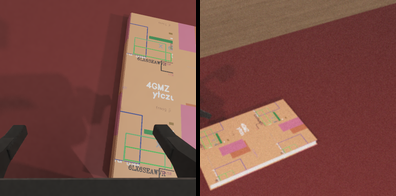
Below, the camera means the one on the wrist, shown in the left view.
Looking through the camera, point (129, 63) is about 16.7 centimeters away.
Looking through the camera, point (128, 81) is about 15.9 centimeters away.
Looking through the camera, the book at (165, 94) is about 16.2 centimeters away.
Looking through the camera, point (168, 16) is about 21.7 centimeters away.
Looking through the camera, point (30, 49) is about 16.7 centimeters away.
